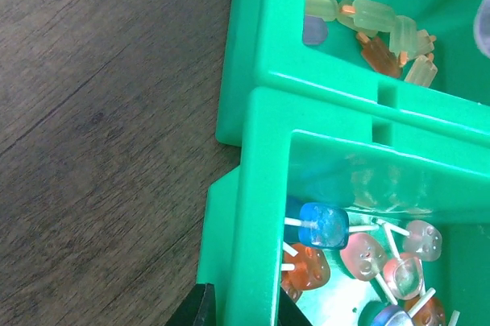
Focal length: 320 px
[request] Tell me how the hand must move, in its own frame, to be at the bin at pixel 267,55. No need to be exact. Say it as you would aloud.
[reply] Right by one centimetre, then up by seven centimetres, then forward by one centimetre.
